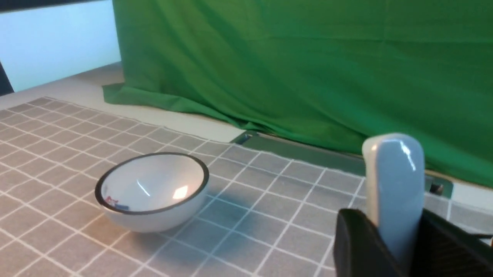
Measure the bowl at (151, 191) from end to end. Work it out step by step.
Real size ≈ 10.2 cm
Opposite edges: (101, 206), (208, 179)
Size in the image = √((208 - 101)² + (206 - 179)²) = 110 px
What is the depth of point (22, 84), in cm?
137.2
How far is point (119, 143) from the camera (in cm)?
54.3
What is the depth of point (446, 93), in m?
0.416
